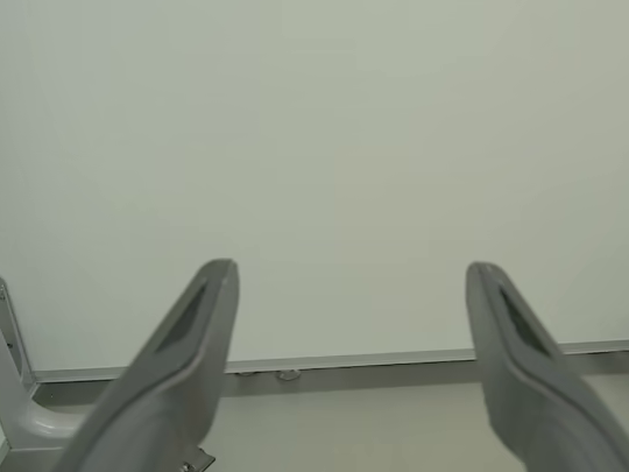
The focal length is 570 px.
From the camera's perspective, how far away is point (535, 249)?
30.43 inches

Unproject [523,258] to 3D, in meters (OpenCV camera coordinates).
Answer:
(0.288, 0.030, 0.775)

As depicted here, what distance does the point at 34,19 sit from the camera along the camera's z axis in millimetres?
620

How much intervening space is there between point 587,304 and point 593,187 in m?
0.184

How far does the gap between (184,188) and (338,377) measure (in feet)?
1.302

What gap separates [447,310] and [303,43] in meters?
0.411

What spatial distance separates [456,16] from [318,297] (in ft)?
1.284

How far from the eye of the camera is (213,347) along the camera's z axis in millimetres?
90

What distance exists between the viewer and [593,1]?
64.6cm

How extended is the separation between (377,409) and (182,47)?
55.9 cm

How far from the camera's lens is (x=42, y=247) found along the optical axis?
0.730 meters

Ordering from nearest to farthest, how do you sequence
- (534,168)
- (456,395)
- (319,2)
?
(319,2), (534,168), (456,395)

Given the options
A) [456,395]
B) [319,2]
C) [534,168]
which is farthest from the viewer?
[456,395]

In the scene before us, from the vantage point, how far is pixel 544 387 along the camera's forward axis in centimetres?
7.7

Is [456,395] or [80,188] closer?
[80,188]

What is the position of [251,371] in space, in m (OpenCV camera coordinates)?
(-0.090, 0.196, 0.829)

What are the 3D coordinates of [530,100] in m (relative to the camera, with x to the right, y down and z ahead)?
(0.263, -0.164, 0.688)

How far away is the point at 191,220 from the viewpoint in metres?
0.727

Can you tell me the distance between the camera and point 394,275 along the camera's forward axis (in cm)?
77.6

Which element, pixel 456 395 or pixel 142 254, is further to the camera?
pixel 456 395

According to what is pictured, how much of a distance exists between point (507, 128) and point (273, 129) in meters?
0.287

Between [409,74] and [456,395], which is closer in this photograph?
[409,74]

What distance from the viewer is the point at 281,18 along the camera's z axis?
0.635 metres
